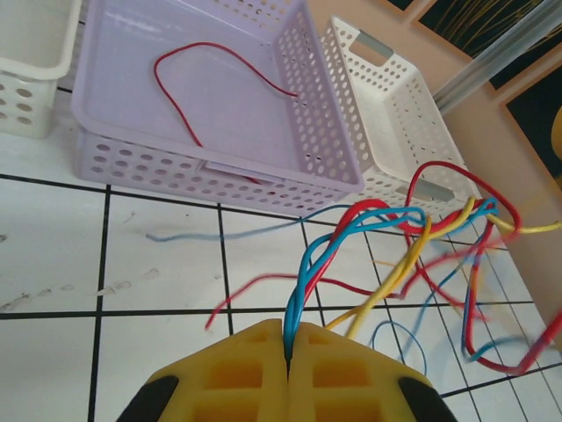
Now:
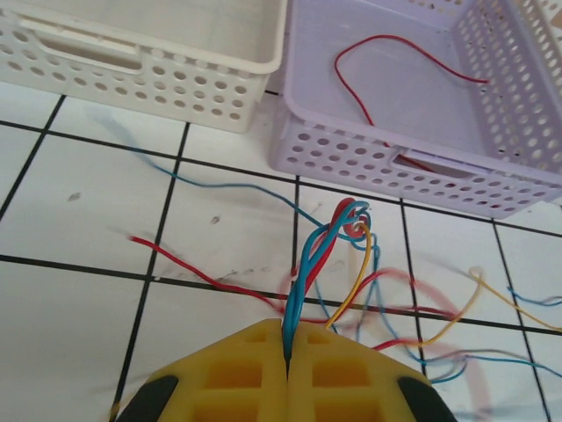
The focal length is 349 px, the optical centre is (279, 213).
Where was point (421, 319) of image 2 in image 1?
[233, 314]
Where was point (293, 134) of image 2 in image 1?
[91, 145]
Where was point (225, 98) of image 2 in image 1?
[6, 101]
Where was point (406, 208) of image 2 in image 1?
[223, 212]
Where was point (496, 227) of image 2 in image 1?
[303, 224]
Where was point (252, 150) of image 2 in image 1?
[53, 158]
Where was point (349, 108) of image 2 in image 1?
[169, 114]
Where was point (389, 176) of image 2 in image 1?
[200, 184]
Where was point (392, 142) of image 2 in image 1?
[192, 155]
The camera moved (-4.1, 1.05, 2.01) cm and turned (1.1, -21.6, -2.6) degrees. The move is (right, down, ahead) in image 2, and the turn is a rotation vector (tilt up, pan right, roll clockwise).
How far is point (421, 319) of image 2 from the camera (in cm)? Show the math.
Match in image 1: (233, 314)
Lens distortion: small
With the camera's turn undone = (233, 314) rotated by (-1.1, 21.6, 2.6) degrees = (362, 324)
Disparity in x = 362 - 421 = -59 px
Pixels from centre = 362 - 279 = 83 px
Depth = (focal length * move right - pixels from centre * move ahead) / disparity = (349 * (-4.1) - 83 * 2.01) / (-59) = (-1430.9 - 166.83) / (-59) = -1597.73 / (-59) = 27.1 cm
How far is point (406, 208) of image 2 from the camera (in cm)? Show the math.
Match in image 1: (223, 212)
Lens distortion: small
With the camera's turn undone = (223, 212) rotated by (-1.1, 21.6, 2.6) degrees = (356, 219)
Disparity in x = 356 - 406 = -50 px
Pixels from centre = 356 - 279 = 77 px
Depth = (focal length * move right - pixels from centre * move ahead) / disparity = (349 * (-4.1) - 77 * 2.01) / (-50) = (-1430.9 - 154.77) / (-50) = -1585.67 / (-50) = 31.7 cm
